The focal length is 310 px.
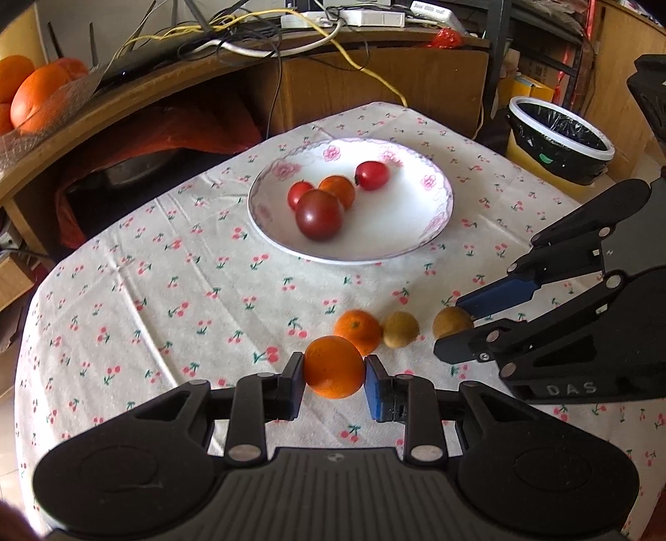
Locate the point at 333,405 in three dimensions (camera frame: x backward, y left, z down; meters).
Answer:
(-0.184, 0.000, 0.073)

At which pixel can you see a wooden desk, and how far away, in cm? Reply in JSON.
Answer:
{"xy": [374, 78], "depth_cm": 39.6}

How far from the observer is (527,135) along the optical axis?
462 mm

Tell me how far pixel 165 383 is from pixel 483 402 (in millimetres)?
200

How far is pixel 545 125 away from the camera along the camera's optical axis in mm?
549

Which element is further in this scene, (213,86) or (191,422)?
(213,86)

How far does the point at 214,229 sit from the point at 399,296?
0.183m

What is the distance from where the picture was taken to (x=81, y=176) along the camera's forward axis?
0.991 feet

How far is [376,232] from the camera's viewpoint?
266mm

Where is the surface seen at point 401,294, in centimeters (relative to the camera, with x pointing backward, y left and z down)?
(-23.3, -5.2, 0.4)

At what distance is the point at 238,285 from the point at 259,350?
0.063m

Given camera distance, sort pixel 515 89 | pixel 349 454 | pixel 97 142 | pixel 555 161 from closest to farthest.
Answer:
pixel 349 454
pixel 97 142
pixel 555 161
pixel 515 89

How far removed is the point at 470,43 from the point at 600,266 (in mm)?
559

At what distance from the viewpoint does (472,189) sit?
30.6 centimetres

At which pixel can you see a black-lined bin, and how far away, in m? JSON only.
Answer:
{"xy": [557, 137], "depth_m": 0.400}

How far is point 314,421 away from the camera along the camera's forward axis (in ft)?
0.582

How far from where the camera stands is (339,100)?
1.319ft

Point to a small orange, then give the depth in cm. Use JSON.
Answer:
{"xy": [333, 372], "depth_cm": 14.2}

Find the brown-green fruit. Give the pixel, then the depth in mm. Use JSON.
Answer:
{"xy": [451, 323], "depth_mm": 170}

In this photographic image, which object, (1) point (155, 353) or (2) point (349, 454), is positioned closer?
(2) point (349, 454)

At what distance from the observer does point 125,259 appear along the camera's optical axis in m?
0.261
